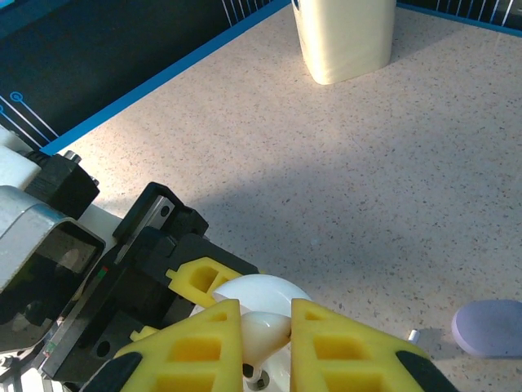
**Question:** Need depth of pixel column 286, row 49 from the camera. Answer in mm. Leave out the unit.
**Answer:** 577

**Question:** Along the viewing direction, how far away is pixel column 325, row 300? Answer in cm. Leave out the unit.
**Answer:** 30.4

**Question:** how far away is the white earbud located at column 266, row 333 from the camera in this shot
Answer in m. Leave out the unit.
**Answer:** 0.096

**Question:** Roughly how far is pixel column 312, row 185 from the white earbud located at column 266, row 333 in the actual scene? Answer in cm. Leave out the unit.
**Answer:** 30.1

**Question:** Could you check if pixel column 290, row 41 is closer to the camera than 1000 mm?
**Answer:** yes

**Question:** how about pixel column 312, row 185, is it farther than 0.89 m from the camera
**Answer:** no

